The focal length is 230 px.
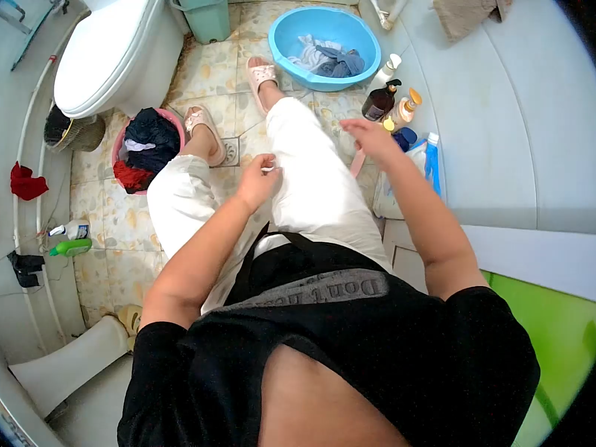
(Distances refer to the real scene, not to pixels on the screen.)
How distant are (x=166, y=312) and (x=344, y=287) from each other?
0.659ft

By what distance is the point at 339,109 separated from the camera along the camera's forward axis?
0.782 metres

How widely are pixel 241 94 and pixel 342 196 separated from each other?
0.636m

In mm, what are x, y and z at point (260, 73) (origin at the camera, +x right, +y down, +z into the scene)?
(-115, -503, 640)

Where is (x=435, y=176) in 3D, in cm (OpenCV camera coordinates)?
(35.5, -11.5, 50.1)

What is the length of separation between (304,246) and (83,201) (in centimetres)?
100.0

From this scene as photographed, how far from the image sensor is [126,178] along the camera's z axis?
58.1 centimetres

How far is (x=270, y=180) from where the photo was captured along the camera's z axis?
396 millimetres

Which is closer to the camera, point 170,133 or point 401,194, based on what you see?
point 401,194

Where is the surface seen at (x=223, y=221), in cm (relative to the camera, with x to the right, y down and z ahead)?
(-11.0, -0.3, 32.6)

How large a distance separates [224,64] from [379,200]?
0.805m

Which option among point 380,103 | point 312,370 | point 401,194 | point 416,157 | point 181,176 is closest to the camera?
point 312,370

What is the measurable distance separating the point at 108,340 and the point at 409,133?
1213 millimetres

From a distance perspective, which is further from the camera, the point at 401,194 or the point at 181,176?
the point at 181,176

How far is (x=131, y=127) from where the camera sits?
0.560 metres

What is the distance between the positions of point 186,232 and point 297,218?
0.208 meters

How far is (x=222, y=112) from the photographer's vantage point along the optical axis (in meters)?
0.747

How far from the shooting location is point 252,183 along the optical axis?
378 mm

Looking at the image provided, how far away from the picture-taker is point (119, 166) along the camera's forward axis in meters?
0.565

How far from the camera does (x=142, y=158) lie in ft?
1.893

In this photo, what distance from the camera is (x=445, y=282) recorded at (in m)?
0.253

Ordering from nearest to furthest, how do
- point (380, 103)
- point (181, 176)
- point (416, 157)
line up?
point (181, 176) → point (416, 157) → point (380, 103)

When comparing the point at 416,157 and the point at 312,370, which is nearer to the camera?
the point at 312,370
